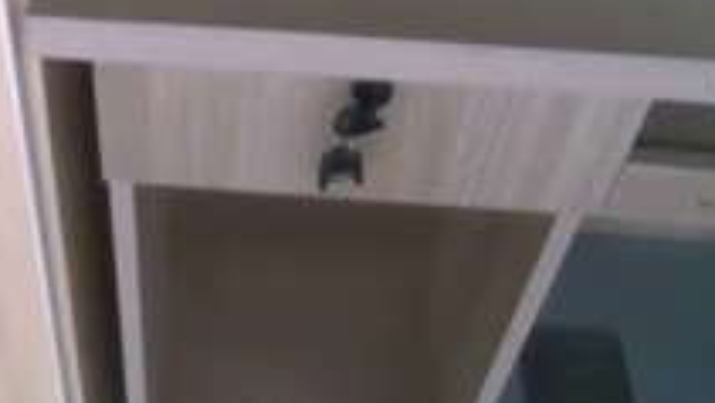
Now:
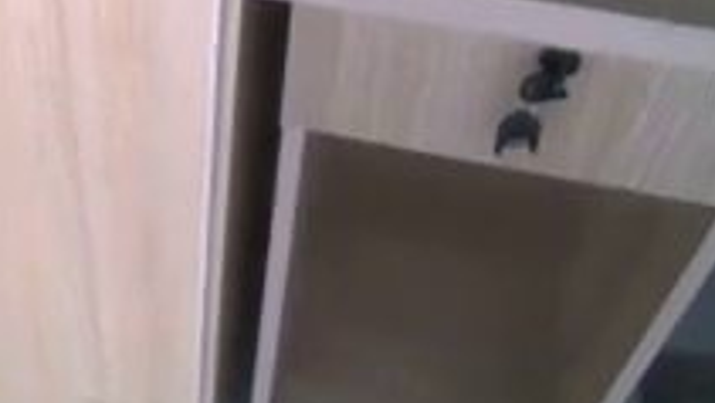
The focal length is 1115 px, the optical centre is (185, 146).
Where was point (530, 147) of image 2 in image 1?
[354, 179]
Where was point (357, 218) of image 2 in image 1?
[223, 239]
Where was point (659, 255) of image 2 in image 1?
[508, 261]
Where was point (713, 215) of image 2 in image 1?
[550, 220]
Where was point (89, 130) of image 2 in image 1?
out of view
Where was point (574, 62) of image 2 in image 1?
[386, 92]
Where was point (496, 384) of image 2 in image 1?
[376, 392]
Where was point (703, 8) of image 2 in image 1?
[505, 25]
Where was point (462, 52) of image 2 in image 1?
[273, 93]
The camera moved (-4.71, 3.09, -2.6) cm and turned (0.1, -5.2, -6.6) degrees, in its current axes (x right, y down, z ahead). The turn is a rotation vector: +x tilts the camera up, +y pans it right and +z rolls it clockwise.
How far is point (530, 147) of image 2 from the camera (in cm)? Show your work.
Match in image 1: (354, 179)
Lens distortion: small
With the camera's turn undone = (354, 179) rotated by (-0.1, 5.2, 6.6) degrees = (454, 207)
Parallax in x = 454 − 530 = -76 px
Pixels from centre = 454 − 185 = 269 px
Depth = (focal length × move right − pixels from centre × move ahead) / parallax = (1115 × (-4.71) − 269 × (-2.6)) / (-76) = (-5251.65 − (-699.4)) / (-76) = -4552.25 / (-76) = 59.9 cm
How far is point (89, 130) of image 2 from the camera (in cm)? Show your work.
Match in image 1: out of view, so can't triangulate
Depth by eye ≈ 67.1 cm
